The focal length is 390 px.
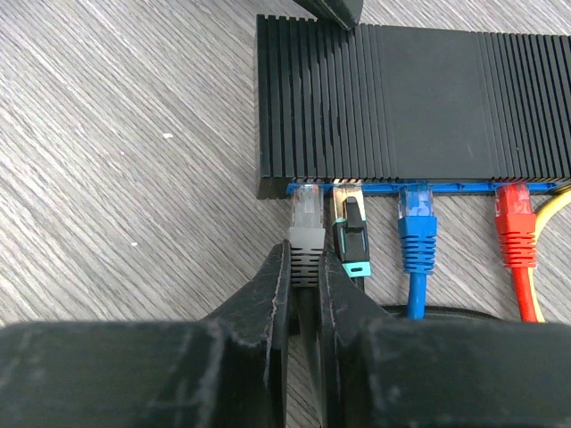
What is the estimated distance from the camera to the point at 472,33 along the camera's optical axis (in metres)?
0.15

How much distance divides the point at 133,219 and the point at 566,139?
175 mm

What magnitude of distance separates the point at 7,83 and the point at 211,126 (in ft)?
0.27

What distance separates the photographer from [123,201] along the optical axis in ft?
0.51

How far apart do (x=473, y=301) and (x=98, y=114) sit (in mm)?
173

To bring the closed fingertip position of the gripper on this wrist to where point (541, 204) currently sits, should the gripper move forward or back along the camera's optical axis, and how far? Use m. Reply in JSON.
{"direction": "forward", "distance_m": 0.020}

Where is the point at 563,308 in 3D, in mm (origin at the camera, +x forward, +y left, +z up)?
(160, -123, -42)

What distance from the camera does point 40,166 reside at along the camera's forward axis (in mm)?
154

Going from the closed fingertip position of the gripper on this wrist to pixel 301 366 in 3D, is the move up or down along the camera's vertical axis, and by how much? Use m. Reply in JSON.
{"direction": "down", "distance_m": 0.040}

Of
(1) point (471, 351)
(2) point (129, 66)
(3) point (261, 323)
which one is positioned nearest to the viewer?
(1) point (471, 351)

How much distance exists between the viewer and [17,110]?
0.16 m

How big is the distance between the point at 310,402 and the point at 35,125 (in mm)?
151

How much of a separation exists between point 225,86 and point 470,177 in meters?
0.11

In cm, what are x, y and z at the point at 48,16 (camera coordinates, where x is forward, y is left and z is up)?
(16.7, 9.8, 8.2)

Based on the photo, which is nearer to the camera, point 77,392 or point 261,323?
point 77,392

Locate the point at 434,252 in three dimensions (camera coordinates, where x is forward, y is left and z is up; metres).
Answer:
(0.149, -0.059, -0.015)

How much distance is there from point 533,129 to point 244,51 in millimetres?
126

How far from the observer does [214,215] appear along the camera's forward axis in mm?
156

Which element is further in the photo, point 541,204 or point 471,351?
point 541,204

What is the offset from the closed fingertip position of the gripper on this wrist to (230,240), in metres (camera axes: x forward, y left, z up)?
(0.005, 0.030, 0.007)

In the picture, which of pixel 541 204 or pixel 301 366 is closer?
pixel 301 366

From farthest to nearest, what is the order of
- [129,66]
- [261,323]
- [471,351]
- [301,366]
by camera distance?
[129,66], [301,366], [261,323], [471,351]

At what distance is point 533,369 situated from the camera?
0.100 ft

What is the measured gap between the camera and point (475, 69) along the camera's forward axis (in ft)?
0.49

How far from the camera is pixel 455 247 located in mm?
162

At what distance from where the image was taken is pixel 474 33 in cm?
15.3

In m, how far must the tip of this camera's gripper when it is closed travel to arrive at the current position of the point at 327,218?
0.02
